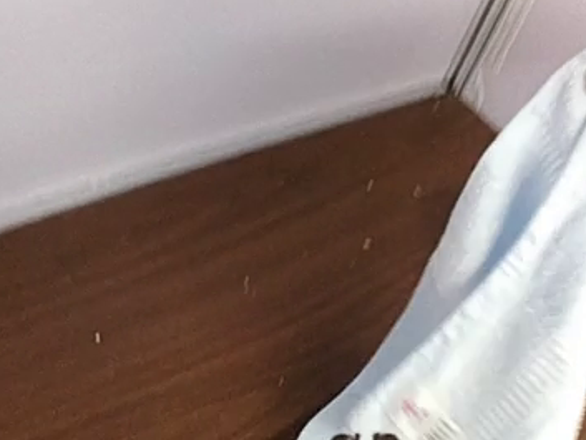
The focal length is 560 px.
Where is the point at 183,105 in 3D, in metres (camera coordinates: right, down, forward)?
(-0.114, -0.116, 0.559)

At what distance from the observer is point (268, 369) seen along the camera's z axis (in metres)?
0.454

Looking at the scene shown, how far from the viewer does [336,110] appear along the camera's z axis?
70.1 cm

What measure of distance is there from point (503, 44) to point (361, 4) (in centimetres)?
29.7

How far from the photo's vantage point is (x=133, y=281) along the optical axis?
1.568ft

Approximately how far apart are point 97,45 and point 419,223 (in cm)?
37.9

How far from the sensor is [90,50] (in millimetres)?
444

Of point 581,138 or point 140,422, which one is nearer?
point 581,138

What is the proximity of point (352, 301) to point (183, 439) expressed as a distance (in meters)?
0.204

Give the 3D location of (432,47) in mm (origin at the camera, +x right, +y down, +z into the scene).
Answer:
(199, -249, 760)

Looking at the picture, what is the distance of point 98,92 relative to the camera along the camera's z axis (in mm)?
480

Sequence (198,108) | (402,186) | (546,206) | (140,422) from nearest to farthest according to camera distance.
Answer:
(546,206)
(140,422)
(198,108)
(402,186)

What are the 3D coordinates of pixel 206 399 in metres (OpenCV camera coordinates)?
(-0.070, 0.142, 0.426)

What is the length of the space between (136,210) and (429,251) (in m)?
0.301

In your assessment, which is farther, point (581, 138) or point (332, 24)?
point (332, 24)

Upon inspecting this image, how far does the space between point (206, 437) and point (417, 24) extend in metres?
0.565

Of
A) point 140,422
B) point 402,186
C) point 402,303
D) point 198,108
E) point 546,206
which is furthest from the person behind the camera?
point 402,186

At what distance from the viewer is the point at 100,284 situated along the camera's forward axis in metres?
0.468

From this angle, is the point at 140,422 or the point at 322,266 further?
the point at 322,266

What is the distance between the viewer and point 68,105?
1.545 ft

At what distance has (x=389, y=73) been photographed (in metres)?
0.745

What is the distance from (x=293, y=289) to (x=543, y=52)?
52.0 cm

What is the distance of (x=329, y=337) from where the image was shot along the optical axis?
485 mm
